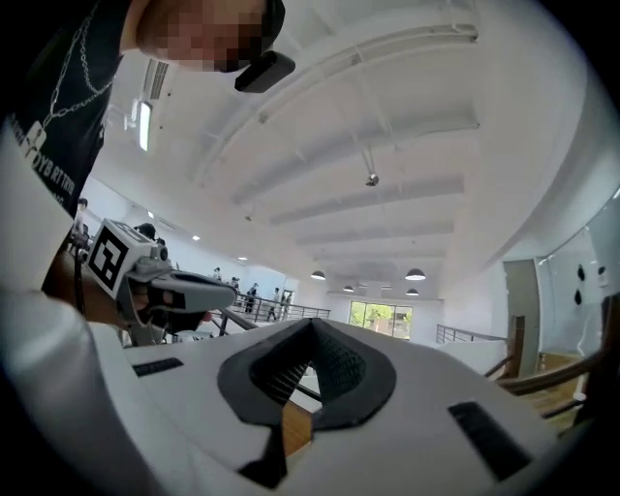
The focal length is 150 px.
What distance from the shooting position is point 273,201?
4.305 m

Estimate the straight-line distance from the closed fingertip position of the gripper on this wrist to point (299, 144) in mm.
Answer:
2978

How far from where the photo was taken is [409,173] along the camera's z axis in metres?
2.399

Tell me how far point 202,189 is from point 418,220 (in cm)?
641.0

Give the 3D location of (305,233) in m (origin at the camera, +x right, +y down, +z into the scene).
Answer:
(-0.216, -0.517, 5.811)

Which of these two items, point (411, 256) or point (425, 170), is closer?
point (425, 170)

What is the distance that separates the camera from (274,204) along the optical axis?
4.446 meters

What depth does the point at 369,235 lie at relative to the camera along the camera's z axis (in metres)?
4.612

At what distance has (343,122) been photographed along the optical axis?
183.7cm

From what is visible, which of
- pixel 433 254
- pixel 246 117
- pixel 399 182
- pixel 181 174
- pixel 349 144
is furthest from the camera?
pixel 433 254

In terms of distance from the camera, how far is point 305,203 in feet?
13.615

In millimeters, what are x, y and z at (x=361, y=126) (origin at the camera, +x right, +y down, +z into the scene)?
(789, -1874, 1829)

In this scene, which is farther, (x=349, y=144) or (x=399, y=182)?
(x=399, y=182)

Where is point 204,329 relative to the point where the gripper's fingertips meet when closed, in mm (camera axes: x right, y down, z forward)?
(-1061, 783, 1060)

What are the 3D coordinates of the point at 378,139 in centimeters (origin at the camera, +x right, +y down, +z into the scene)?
(105.9, -168.6, 188.6)

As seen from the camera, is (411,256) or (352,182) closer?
(352,182)

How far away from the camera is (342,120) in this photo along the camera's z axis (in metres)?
1.813

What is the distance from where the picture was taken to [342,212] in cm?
405.6

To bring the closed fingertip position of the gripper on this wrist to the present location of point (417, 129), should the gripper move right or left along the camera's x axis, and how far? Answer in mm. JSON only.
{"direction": "right", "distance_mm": 1546}

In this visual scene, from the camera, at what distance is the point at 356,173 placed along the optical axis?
9.059 ft

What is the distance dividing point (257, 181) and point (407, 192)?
3.633m

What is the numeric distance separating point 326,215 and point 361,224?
1132mm

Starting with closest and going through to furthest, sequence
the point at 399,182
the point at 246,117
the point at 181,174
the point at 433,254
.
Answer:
the point at 246,117 < the point at 399,182 < the point at 181,174 < the point at 433,254

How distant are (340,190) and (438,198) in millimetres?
2298

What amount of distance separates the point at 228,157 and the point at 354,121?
104.40 inches

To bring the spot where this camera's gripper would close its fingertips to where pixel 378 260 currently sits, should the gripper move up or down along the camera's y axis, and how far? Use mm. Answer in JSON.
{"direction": "down", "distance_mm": 498}

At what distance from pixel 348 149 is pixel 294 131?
96.8 cm
